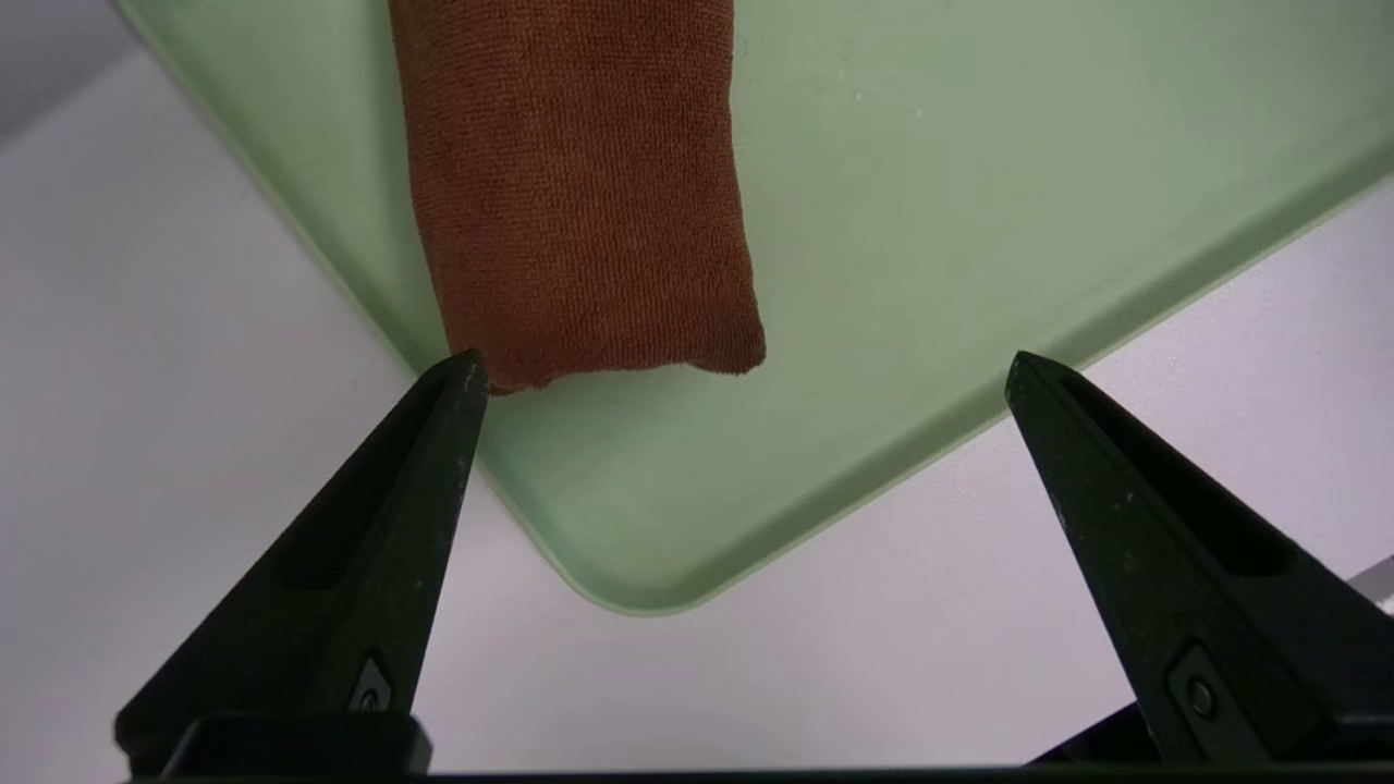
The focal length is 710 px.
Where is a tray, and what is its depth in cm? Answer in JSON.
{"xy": [1028, 161], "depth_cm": 21.4}
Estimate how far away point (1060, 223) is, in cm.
21.9
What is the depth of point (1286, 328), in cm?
23.4
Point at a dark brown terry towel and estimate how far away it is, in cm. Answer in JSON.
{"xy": [563, 90], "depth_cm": 14.3}
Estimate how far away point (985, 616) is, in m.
0.252
